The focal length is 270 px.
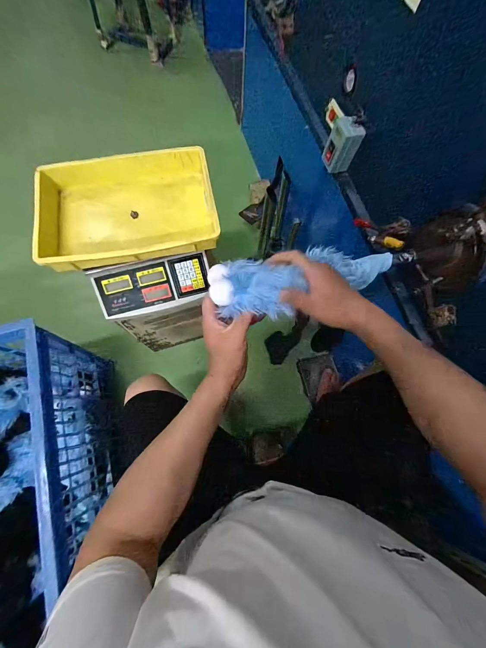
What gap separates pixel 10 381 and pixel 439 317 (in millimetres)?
1065

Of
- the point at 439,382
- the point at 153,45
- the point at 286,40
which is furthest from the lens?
the point at 153,45

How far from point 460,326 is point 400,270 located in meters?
0.155

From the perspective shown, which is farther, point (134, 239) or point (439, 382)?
point (134, 239)

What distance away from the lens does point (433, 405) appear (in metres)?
0.310

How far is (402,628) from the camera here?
17.7 cm

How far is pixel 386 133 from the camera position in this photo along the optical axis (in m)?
0.557

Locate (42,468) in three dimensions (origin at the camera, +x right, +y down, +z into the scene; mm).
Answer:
(-394, 285, 528)

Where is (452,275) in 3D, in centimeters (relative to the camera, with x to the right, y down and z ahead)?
(36.4, -8.4, 46.4)

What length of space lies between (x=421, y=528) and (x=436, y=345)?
12.58 inches

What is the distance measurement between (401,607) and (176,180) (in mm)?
764

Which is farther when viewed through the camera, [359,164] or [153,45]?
[153,45]

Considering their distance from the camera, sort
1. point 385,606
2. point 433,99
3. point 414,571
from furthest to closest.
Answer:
point 433,99
point 414,571
point 385,606

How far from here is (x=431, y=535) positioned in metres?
0.426

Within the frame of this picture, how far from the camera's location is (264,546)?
0.268 meters

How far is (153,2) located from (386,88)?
5.873 feet

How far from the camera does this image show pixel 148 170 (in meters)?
0.664

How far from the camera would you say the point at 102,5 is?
1490 millimetres

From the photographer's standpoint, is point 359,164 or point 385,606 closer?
point 385,606

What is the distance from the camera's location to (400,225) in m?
0.546

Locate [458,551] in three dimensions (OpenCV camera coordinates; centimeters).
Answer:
(31.4, 33.1, 39.0)

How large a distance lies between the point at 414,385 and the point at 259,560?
0.817 feet

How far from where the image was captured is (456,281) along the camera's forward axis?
461 millimetres
